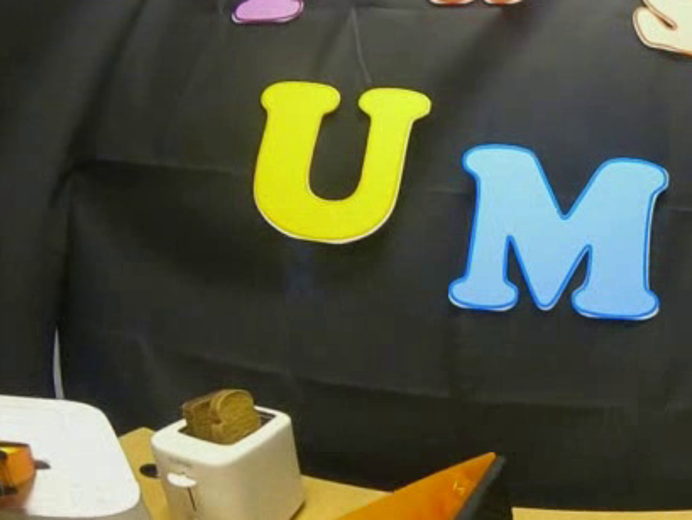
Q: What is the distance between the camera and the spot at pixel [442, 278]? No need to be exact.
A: 89 cm
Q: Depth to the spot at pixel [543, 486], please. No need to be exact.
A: 80 cm
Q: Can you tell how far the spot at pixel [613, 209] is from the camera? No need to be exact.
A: 80 cm
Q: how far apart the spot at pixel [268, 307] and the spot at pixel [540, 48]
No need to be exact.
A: 72 cm
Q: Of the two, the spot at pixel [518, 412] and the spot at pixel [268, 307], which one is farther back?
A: The spot at pixel [268, 307]
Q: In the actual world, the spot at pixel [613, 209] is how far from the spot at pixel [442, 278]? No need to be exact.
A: 31 cm
